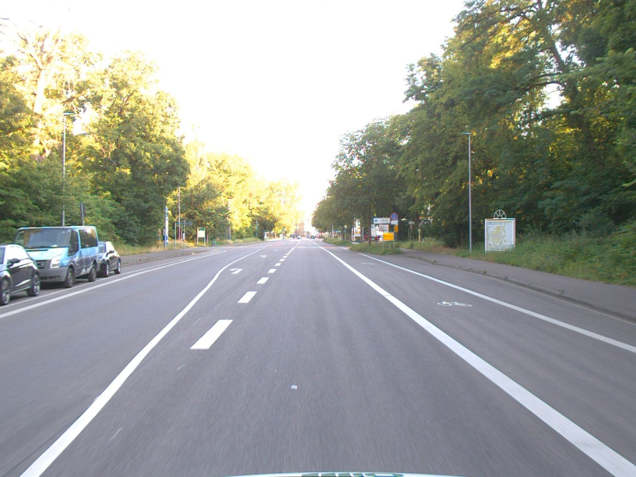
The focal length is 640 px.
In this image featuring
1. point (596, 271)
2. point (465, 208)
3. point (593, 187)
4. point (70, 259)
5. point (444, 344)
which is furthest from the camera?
point (465, 208)

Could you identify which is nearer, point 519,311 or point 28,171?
point 519,311

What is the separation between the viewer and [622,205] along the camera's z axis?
34538mm

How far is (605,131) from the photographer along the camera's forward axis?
126 ft

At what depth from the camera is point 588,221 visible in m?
29.9

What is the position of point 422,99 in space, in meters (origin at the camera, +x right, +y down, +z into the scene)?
(9.45, -11.96, 57.88)

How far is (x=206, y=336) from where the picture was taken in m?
9.52

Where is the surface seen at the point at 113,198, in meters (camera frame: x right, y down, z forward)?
(-19.59, -3.70, 61.55)

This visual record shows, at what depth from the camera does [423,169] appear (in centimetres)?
5200

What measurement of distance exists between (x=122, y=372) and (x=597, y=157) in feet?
115

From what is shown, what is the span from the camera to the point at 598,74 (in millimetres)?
17380

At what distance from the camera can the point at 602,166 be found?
1436 inches

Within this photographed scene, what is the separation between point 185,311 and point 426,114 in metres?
48.2

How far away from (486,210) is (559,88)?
45.3ft

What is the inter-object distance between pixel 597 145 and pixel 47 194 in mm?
31727

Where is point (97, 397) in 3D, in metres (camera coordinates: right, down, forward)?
(-2.04, 1.40, 5.94)

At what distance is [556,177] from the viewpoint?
43.5m

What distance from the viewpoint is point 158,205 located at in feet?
204

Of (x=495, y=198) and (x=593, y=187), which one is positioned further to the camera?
(x=495, y=198)

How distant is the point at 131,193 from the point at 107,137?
7015mm

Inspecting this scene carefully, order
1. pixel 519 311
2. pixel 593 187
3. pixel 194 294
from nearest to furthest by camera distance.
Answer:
pixel 519 311 → pixel 194 294 → pixel 593 187

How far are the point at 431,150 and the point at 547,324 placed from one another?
41.7 meters

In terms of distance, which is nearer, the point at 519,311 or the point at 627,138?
the point at 519,311
